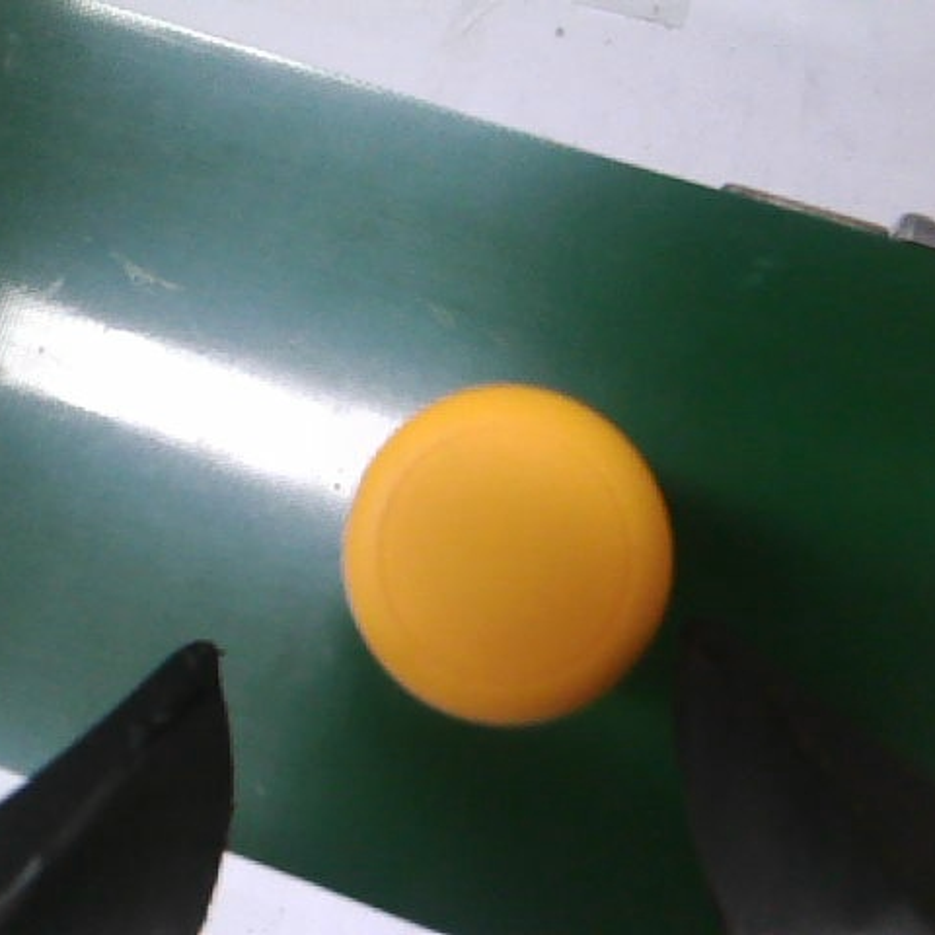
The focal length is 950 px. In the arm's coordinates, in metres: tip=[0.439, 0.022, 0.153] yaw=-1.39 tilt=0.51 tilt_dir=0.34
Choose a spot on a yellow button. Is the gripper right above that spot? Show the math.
Yellow button: at (511, 550)
Where the gripper would land: (458, 706)
Error right in the image: about 0.008 m
Error up in the image: about 0.019 m
Image right, in the arm's axes = (cos(yaw), sin(yaw)) = (cos(-1.39), sin(-1.39)) = (0.180, -0.984)
Image up, in the arm's axes = (-sin(yaw), cos(yaw)) = (0.984, 0.180)
Move = error right * image right + error up * image up = 0.008 * (0.180, -0.984) + 0.019 * (0.984, 0.180) = (0.020, -0.004) m
New position = tip + move = (0.439, 0.022) + (0.020, -0.004) = (0.459, 0.018) m
Distance to move = sqrt(0.020^2 + (-0.004)^2) = 0.02040 m
Lined up (within 0.02 m)? 0.02040 >= 0.02, so no
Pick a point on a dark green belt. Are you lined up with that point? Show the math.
Dark green belt: at (117, 234)
Where the gripper would land: (458, 706)
Error right in the image: about -0.069 m
Error up in the image: about 0.086 m
Image right, in the arm's axes = (cos(yaw), sin(yaw)) = (cos(-1.39), sin(-1.39)) = (0.180, -0.984)
Image up, in the arm's axes = (-sin(yaw), cos(yaw)) = (0.984, 0.180)
Move = error right * image right + error up * image up = -0.069 * (0.180, -0.984) + 0.086 * (0.984, 0.180) = (0.072, 0.083) m
New position = tip + move = (0.439, 0.022) + (0.072, 0.083) = (0.511, 0.105) m
Distance to move = sqrt(0.072^2 + 0.083^2) = 0.110 m
Lined up (within 0.02 m)? 0.110 >= 0.02, so no
